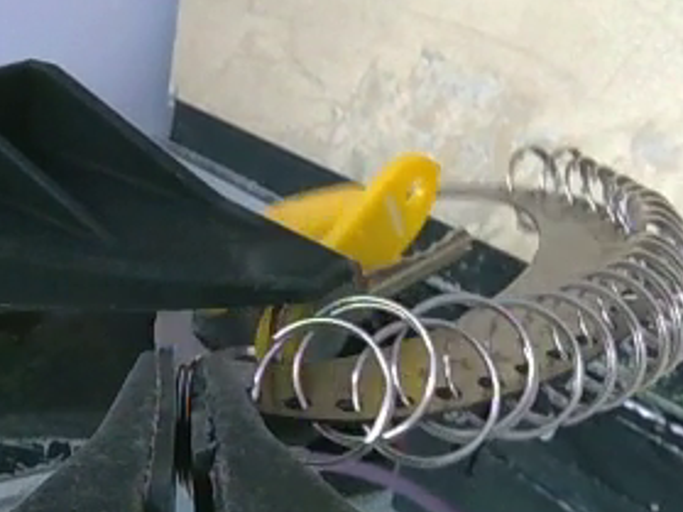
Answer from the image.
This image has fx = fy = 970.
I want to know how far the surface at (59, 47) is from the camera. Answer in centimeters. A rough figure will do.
About 68 cm.

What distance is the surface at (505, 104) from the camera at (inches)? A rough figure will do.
About 19 in.

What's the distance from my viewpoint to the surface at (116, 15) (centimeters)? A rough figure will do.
About 70 cm.

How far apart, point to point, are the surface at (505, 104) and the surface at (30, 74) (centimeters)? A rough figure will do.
About 34 cm.

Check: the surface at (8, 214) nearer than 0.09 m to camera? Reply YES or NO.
NO.

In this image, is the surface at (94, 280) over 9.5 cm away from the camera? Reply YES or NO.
YES.

